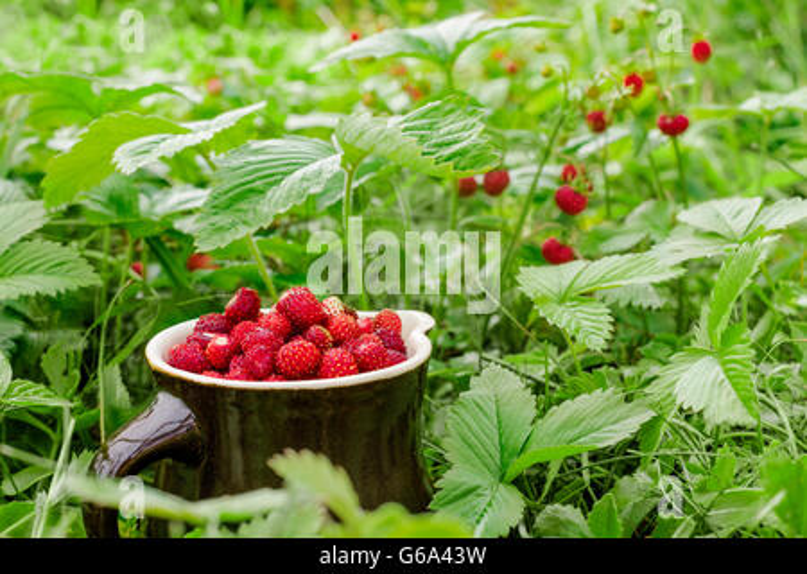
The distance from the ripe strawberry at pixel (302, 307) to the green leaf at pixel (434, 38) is twenty centimetres.
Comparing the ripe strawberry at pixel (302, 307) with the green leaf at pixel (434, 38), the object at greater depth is the green leaf.
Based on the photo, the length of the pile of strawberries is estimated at seven centimetres.
